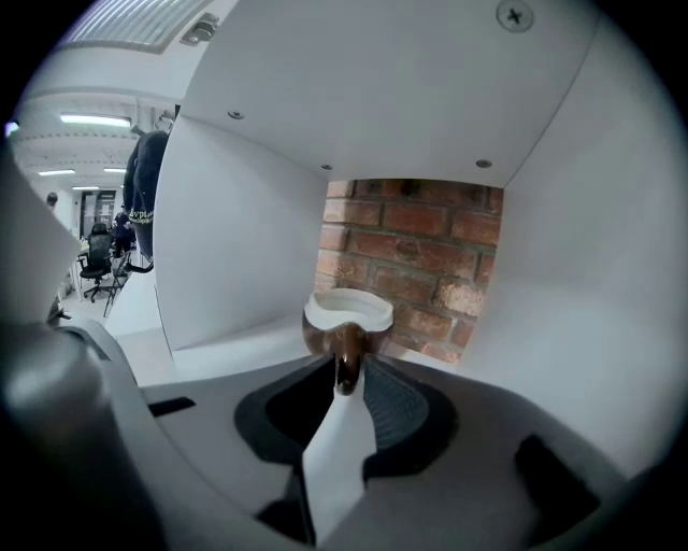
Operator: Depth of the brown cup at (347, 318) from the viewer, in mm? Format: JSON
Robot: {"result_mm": 136}
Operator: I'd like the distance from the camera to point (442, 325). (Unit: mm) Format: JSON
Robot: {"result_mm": 256}
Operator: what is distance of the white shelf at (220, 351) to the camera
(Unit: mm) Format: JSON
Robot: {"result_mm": 145}
